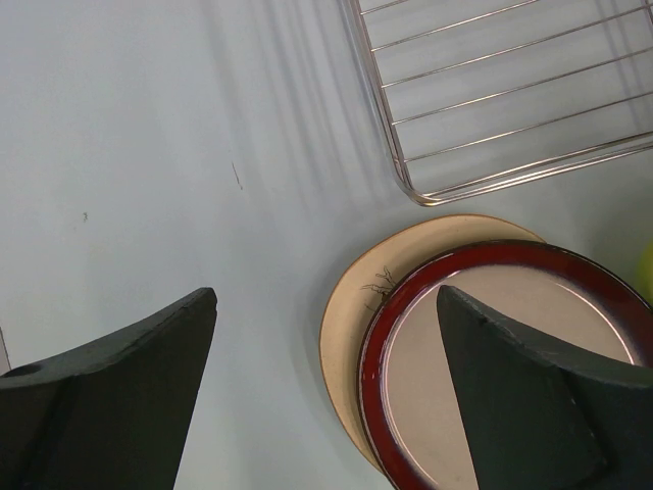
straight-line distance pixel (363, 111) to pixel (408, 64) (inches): 2.0
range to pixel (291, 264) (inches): 12.7
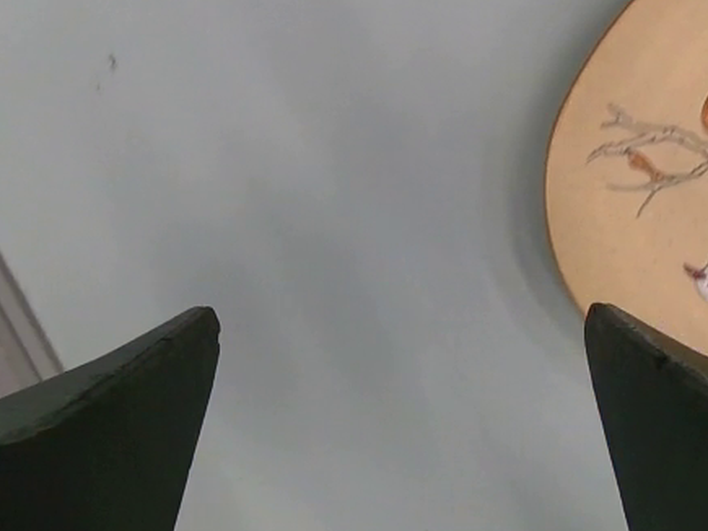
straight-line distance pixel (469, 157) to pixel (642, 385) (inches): 7.2
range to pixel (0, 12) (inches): 12.7
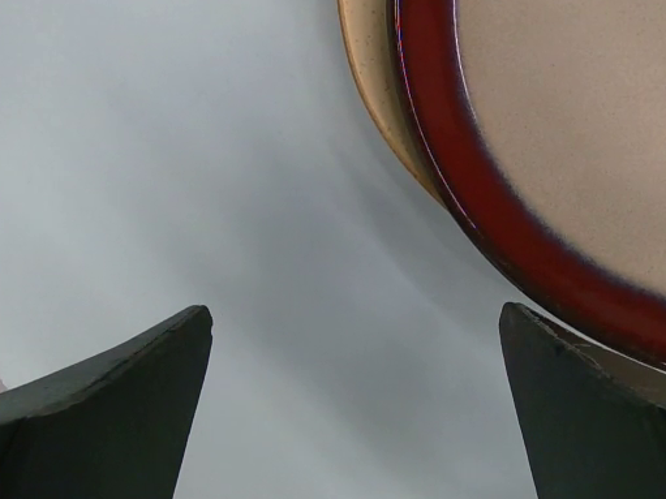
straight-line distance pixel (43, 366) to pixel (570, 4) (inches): 11.7
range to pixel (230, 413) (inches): 9.5
